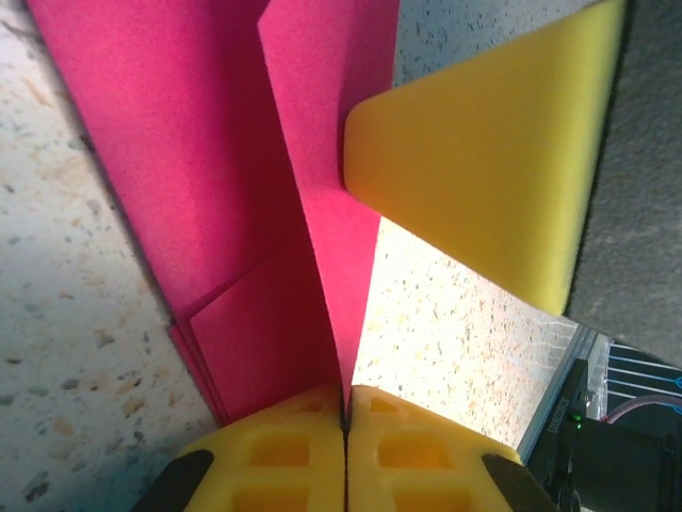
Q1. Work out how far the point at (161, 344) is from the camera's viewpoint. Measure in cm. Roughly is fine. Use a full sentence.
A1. The distance between the lens and the point at (161, 344) is 7 centimeters.

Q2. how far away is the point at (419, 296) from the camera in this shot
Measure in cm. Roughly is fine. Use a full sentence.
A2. The point at (419, 296) is at a depth of 14 centimeters.

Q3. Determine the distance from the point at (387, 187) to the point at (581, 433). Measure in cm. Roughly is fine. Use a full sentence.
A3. The point at (387, 187) and the point at (581, 433) sit about 32 centimeters from each other.

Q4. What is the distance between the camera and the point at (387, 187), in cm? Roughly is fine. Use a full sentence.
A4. The range from the camera to the point at (387, 187) is 7 centimeters.

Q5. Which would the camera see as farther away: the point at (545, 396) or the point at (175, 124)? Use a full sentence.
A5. In this photo, of the point at (545, 396) and the point at (175, 124), the more distant one is the point at (545, 396).

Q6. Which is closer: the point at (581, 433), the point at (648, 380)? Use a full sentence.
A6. When the point at (581, 433) and the point at (648, 380) are compared by distance to the camera, the closer is the point at (581, 433).

